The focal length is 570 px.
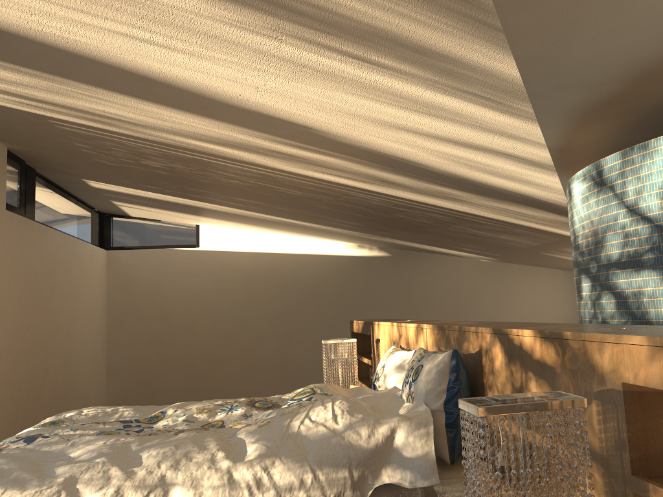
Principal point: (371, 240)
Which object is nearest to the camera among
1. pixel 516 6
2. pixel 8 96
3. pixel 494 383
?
pixel 516 6

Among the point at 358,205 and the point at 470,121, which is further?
the point at 358,205

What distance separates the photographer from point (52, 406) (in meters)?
5.24

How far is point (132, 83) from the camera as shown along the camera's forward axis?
9.54ft

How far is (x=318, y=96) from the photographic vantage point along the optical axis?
2830 millimetres

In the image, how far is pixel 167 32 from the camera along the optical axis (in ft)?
7.67

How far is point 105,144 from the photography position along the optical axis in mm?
4102

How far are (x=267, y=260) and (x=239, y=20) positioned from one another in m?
5.49

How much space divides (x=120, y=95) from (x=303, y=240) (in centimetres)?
460

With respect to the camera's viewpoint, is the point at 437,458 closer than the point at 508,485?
No

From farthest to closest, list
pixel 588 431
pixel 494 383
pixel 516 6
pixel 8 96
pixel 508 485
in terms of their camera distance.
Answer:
pixel 8 96, pixel 494 383, pixel 516 6, pixel 588 431, pixel 508 485

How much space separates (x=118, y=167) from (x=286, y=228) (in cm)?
257

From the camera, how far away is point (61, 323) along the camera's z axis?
18.2ft

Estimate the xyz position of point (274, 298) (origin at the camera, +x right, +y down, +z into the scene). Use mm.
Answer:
(-1258, 764, 7442)

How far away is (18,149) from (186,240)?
3043mm

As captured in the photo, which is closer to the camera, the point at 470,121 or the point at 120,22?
the point at 120,22

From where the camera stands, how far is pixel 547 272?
816cm

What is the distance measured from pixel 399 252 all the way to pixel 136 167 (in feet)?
13.0

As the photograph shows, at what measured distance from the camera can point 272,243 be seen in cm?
753

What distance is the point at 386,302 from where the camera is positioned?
7.69m

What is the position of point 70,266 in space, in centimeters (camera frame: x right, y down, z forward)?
(-306, 27, 582)

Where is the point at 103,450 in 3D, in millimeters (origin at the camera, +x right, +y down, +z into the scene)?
(-971, 763, 2070)

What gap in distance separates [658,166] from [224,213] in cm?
493
